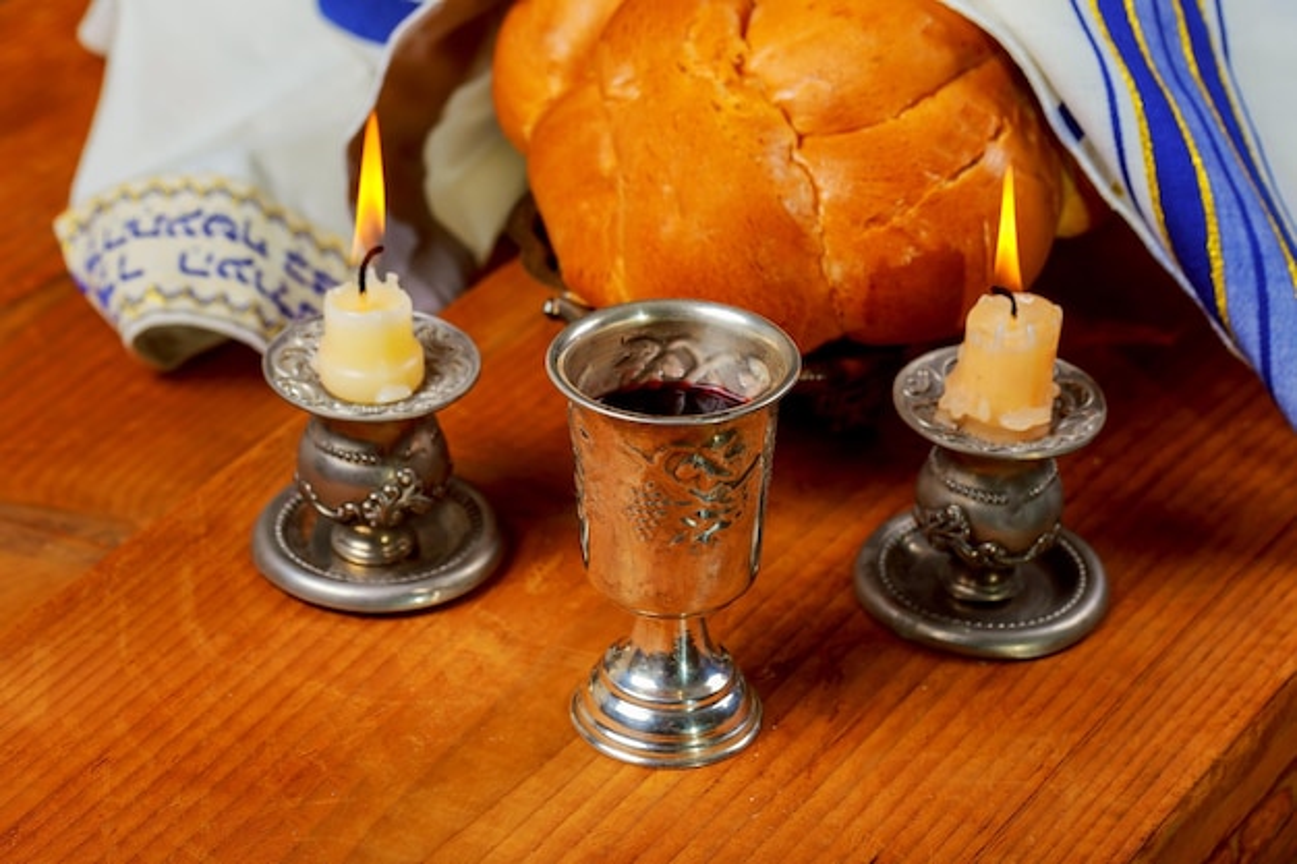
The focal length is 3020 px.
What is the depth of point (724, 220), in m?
0.98
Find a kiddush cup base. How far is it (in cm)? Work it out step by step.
Location: (668, 705)
Endpoints: (572, 703), (759, 707)
Span in the image = sqrt((759 - 572)^2 + (707 - 703)^2) = 187 px
Actual span ≈ 5.7 cm
Distance from the camera = focal length * actual span / span in the image = 3020 * 5.7 / 187 = 92.1 cm
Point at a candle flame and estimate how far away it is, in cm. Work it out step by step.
Location: (369, 193)
Endpoints: (359, 260), (373, 114)
Span in the image = sqrt((373 - 359)^2 + (260 - 114)^2) = 147 px
Actual span ≈ 4.6 cm
Distance from the camera = focal length * actual span / span in the image = 3020 * 4.6 / 147 = 94.5 cm
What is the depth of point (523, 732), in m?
0.93
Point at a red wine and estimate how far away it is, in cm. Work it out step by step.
Location: (672, 398)
Endpoints: (599, 398), (746, 400)
Span in the image = sqrt((746 - 599)^2 + (400 - 398)^2) = 147 px
Actual span ≈ 4.4 cm
Distance from the camera = focal length * actual span / span in the image = 3020 * 4.4 / 147 = 90.4 cm
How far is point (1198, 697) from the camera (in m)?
0.95
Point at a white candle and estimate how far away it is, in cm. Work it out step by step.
Location: (1005, 369)
Endpoints: (987, 438), (1026, 293)
Span in the image = sqrt((1026 - 987)^2 + (438 - 293)^2) = 150 px
Actual span ≈ 4.5 cm
Distance from the camera = focal length * actual span / span in the image = 3020 * 4.5 / 150 = 90.6 cm
